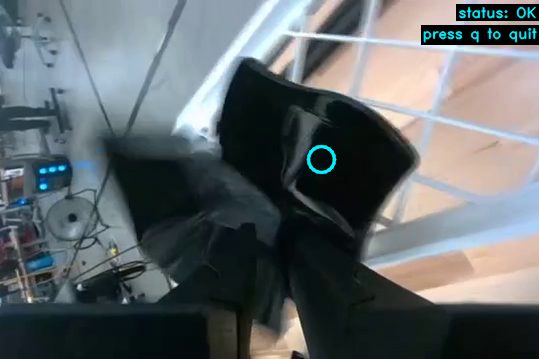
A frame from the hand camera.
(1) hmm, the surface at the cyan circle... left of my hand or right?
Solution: Right
